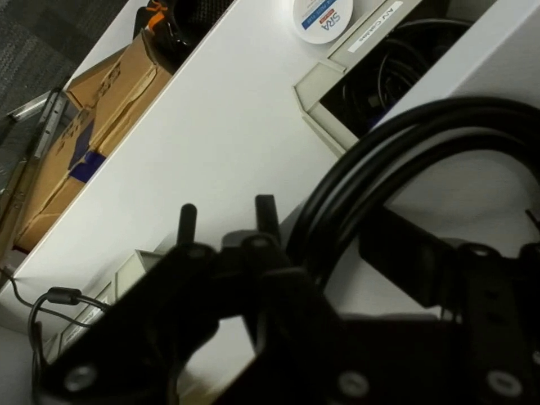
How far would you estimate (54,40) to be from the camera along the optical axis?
126.6cm

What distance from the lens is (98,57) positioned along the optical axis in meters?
1.188

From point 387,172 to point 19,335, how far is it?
0.538m

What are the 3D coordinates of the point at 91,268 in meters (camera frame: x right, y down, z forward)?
(-0.217, 0.080, 0.491)

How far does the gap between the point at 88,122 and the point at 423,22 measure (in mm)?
504

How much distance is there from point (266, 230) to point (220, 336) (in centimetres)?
5.6

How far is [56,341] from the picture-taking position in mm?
460

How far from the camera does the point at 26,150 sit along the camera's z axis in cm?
76.9

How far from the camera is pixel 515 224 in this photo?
0.612 feet

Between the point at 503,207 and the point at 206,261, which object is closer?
the point at 206,261

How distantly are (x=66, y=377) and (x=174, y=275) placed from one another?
0.123 ft

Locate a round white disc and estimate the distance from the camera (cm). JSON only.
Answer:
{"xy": [325, 19], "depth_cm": 40.6}

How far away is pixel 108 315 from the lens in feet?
0.299

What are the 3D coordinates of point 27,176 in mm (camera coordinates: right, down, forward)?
(-432, -47, 711)

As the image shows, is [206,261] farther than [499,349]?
Yes

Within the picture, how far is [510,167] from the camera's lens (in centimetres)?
16.9

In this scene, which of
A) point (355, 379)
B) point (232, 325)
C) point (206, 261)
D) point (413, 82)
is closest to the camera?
point (355, 379)

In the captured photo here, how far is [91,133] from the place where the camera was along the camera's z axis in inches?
22.47
